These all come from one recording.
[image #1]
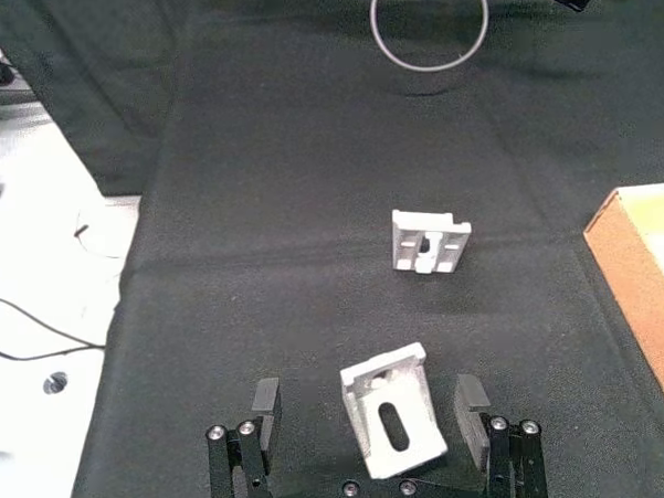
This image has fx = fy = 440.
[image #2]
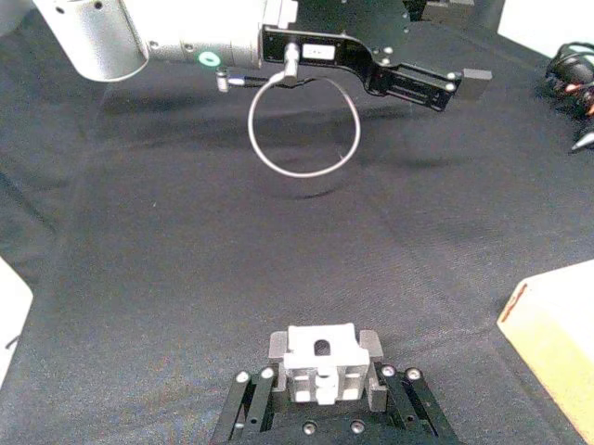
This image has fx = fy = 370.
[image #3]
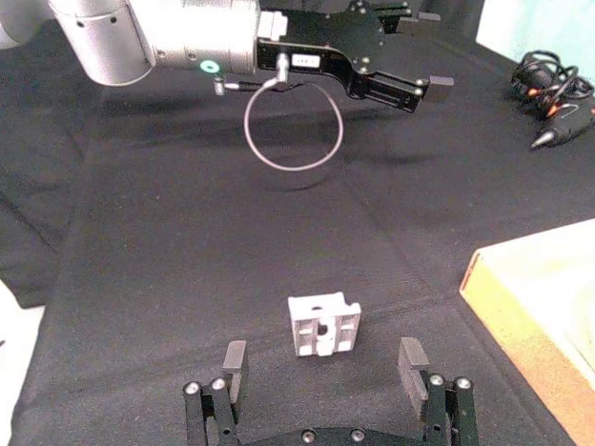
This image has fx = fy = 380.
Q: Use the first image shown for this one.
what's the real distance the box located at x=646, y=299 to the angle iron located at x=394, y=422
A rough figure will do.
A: approximately 139 mm
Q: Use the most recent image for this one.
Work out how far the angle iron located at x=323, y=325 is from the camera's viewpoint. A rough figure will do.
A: approximately 204 mm
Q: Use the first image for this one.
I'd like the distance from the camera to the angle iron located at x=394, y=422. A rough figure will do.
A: approximately 198 mm
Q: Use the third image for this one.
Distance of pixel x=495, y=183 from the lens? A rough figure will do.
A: approximately 342 mm
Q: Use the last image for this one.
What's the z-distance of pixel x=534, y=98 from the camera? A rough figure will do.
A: approximately 423 mm
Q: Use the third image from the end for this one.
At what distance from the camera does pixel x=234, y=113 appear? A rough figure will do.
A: approximately 324 mm
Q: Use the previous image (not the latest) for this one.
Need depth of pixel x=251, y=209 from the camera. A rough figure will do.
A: approximately 284 mm
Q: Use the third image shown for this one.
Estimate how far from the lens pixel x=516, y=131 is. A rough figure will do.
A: approximately 411 mm
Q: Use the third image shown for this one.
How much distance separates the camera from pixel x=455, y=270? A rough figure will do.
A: approximately 266 mm
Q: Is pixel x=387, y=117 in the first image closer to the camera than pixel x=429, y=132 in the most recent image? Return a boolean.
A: true
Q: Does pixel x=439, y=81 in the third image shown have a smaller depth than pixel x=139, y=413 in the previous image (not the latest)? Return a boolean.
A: false
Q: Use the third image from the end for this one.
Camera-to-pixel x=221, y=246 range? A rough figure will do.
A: approximately 257 mm
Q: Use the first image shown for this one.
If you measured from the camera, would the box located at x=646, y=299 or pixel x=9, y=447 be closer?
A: the box located at x=646, y=299
